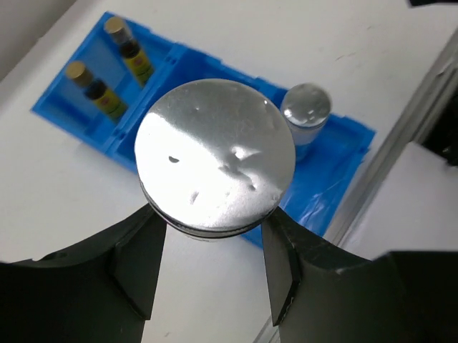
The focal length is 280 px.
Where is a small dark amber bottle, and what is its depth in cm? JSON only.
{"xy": [136, 58], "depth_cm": 44.8}
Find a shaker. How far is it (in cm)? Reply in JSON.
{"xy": [305, 103], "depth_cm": 33.4}
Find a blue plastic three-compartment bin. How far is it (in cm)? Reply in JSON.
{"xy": [323, 175], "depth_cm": 45.7}
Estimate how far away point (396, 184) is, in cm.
43.9
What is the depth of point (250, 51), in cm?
53.5
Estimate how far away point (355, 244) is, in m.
0.424
